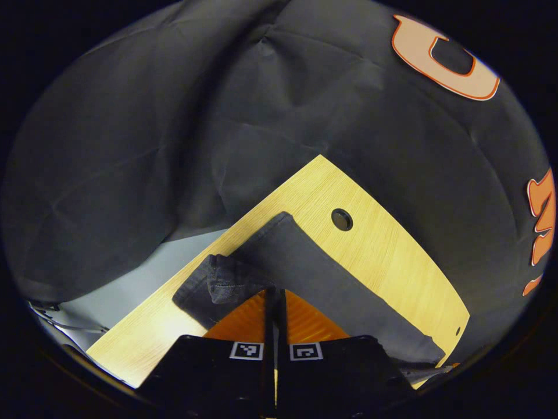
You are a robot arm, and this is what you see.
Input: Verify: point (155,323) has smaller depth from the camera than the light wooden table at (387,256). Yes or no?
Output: yes
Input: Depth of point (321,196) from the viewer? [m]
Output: 0.408
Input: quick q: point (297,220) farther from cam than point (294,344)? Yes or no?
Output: yes
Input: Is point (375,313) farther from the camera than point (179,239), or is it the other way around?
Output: point (179,239)
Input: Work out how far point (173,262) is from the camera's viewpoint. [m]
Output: 0.895
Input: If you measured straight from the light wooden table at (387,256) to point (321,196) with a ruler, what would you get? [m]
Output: 0.239
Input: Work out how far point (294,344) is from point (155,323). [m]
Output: 0.260
